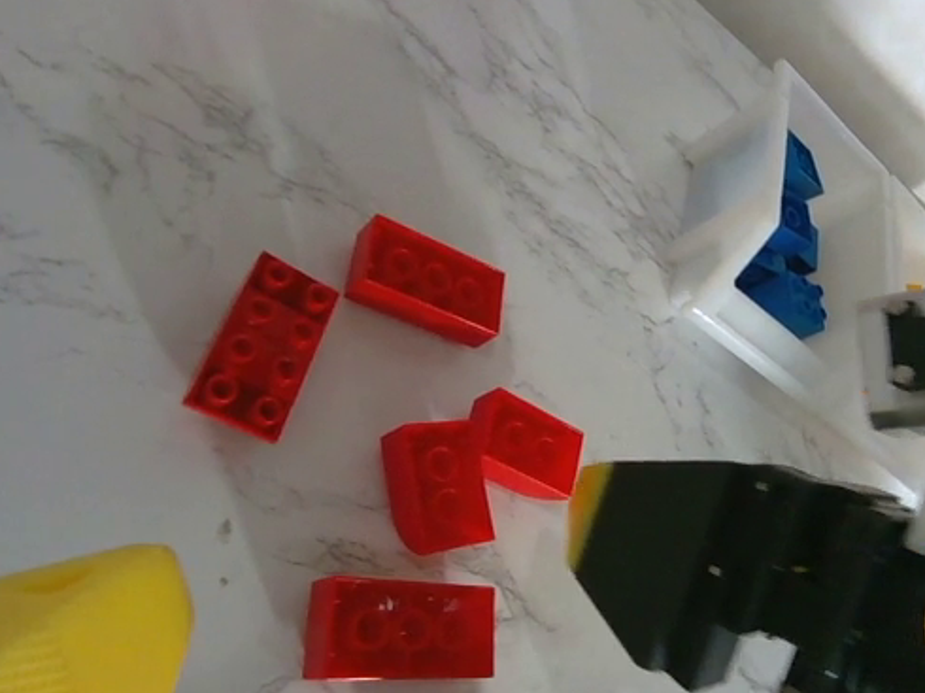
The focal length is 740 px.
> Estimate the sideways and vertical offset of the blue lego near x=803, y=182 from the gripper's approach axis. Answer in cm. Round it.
Right 15 centimeters, then down 6 centimeters
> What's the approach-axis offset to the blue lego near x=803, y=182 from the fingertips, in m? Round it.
About 0.38 meters
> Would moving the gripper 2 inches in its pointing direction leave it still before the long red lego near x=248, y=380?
Yep
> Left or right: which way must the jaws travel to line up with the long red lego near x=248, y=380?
Left
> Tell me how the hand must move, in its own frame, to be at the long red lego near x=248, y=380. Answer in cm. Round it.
Left 10 centimeters, then down 5 centimeters, then forward 14 centimeters
